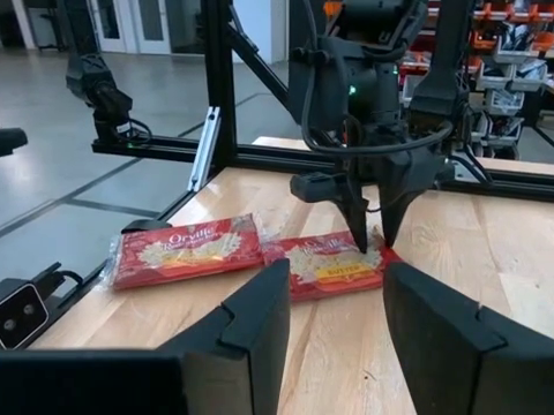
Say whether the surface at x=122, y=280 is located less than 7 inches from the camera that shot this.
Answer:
No.
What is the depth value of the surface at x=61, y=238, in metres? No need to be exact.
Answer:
2.05 metres.
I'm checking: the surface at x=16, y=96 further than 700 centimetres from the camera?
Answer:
No.
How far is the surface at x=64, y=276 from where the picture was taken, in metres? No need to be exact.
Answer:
0.38 metres.
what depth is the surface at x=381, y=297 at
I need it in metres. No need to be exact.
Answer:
0.37 metres.
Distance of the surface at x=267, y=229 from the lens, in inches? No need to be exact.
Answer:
20 inches.
